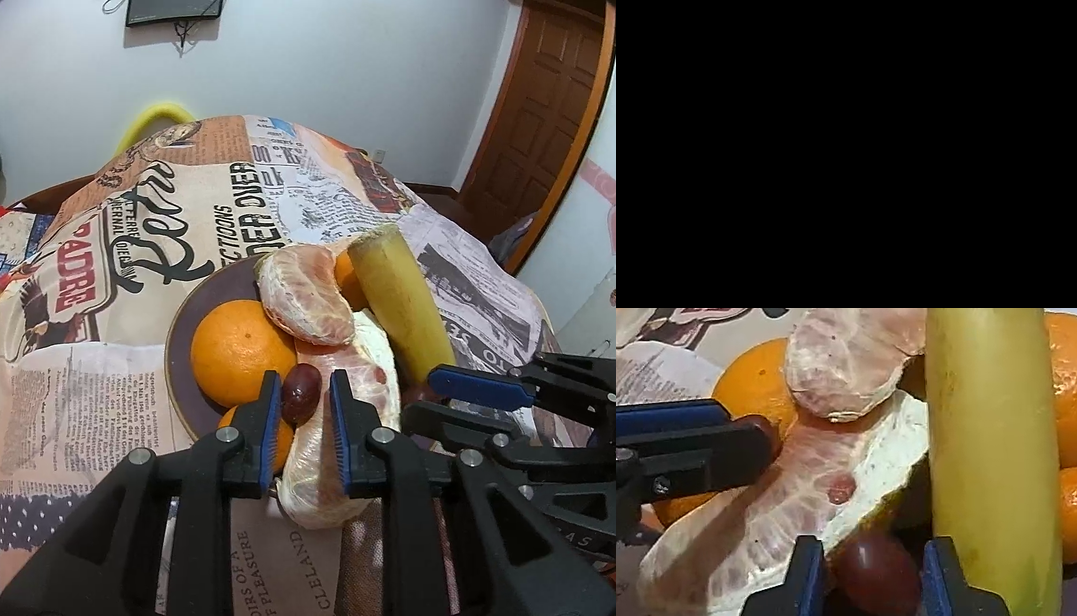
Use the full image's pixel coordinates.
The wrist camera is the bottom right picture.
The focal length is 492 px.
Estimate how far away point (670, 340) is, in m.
0.288
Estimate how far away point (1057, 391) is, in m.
0.152
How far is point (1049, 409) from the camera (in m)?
0.130
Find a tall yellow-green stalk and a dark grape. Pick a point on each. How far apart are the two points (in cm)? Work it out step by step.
Tall yellow-green stalk: pixel (995, 431), depth ≈ 12.6 cm
Dark grape: pixel (880, 575), depth ≈ 12.9 cm
Offset across the image ≈ 4.9 cm
Depth offset = 12.9 - 12.6 = 0.3 cm
Total distance = √(offset across the image² + depth offset²) = √(4.9² + 0.3²) = 4.9 cm
